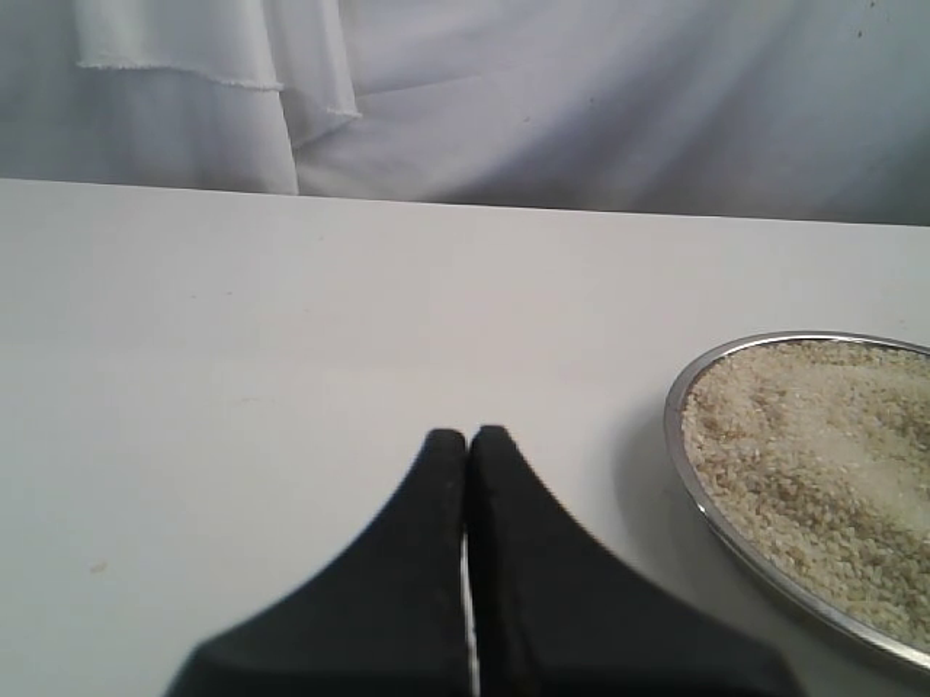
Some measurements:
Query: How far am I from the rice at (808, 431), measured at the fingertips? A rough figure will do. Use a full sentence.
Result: The gap between the jaw tips and the rice at (808, 431) is about 30 centimetres.
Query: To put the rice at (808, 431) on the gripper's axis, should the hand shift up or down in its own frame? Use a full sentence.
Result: In the gripper frame, pointing straight at the rice at (808, 431) requires the gripper to move down.
